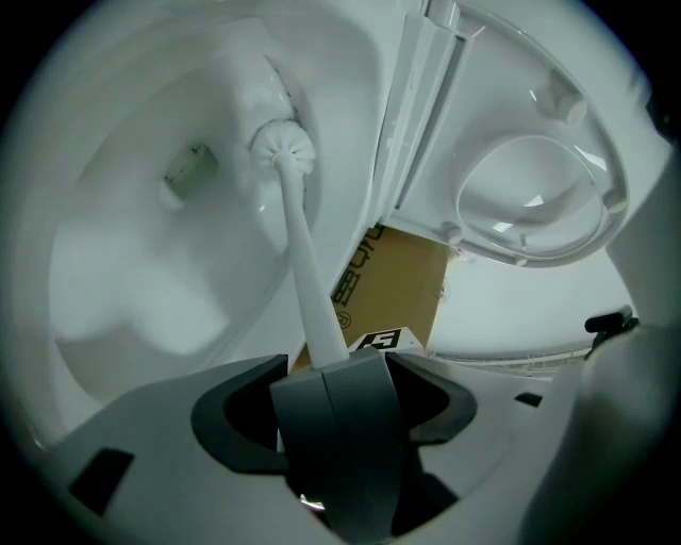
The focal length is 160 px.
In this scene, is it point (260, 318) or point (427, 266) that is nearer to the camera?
point (260, 318)

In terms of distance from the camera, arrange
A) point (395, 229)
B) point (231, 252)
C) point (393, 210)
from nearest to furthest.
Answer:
point (231, 252), point (393, 210), point (395, 229)

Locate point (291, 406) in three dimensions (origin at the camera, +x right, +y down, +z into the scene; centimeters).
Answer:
(-2.4, 6.7, 6.8)

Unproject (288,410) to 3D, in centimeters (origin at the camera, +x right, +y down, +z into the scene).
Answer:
(-2.5, 6.9, 6.7)

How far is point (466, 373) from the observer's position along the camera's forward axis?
61 mm

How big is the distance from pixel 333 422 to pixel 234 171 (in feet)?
1.119

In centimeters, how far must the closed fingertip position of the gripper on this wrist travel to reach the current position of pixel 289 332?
15.1

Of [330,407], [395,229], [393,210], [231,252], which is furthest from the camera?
[395,229]

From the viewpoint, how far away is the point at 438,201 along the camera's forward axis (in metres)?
0.264

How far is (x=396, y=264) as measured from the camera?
369mm

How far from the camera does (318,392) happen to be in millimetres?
71

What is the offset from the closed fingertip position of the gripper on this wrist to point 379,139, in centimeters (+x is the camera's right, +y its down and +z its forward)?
(3.9, -20.9, 4.0)

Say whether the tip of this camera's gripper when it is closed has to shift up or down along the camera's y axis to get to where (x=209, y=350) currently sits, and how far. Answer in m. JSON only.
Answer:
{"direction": "down", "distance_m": 0.065}

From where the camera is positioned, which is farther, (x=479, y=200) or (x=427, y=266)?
(x=427, y=266)

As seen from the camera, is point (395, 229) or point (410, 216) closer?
point (410, 216)

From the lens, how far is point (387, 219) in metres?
0.345

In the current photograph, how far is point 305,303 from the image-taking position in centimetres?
10.5

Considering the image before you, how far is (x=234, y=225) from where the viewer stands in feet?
0.813

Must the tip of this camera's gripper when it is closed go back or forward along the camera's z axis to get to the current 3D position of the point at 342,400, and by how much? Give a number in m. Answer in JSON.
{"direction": "back", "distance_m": 0.041}

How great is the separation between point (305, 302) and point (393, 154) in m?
0.209

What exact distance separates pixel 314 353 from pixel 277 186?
272 millimetres

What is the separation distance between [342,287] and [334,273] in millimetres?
78

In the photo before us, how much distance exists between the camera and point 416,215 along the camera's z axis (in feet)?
1.062

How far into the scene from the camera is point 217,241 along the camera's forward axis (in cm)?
23.4

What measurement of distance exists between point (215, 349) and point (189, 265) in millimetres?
139

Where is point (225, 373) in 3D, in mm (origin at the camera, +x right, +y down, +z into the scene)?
(-61, 52, 69)

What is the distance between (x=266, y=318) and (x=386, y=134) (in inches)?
11.62
